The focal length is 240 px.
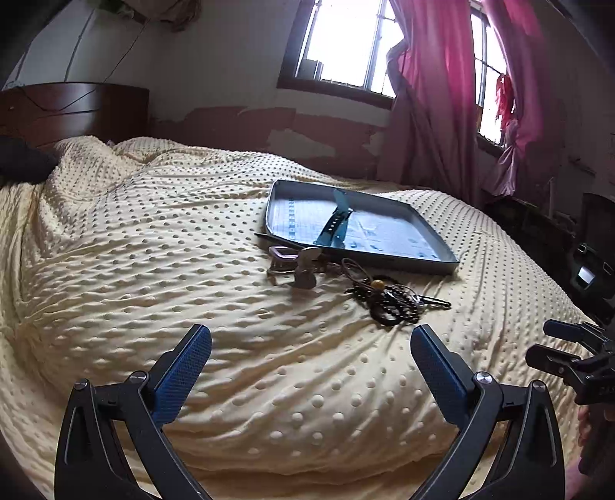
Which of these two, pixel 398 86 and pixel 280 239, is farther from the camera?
pixel 398 86

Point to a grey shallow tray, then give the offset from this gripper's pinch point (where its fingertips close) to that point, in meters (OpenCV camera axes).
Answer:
(403,262), offset (0.150, -0.029, 0.225)

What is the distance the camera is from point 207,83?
3.356 ft

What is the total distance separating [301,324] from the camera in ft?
0.733

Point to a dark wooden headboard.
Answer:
(77, 112)

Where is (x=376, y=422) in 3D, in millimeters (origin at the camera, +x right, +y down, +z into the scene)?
(53, 129, 149)

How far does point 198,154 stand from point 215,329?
2.412 ft

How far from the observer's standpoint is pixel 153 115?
1089mm

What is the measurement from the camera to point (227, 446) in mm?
123

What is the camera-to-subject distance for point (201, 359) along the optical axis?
0.095 m

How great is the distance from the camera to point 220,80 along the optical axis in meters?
1.020

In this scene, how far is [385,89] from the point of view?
1054 mm

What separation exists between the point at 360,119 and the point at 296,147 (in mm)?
390

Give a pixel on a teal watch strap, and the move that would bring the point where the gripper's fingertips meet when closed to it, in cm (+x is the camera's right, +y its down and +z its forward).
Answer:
(335,223), offset (3.9, -8.7, 20.9)

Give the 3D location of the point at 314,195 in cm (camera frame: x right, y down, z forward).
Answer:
(1.4, -14.6, 53.0)

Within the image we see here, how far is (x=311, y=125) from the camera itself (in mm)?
1147

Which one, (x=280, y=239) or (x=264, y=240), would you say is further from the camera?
(x=264, y=240)

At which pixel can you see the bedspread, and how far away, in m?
(154, 269), 0.216 m

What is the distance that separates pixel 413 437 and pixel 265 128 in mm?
1390

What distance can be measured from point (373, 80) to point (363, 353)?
1.505 meters

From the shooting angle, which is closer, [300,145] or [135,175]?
[135,175]
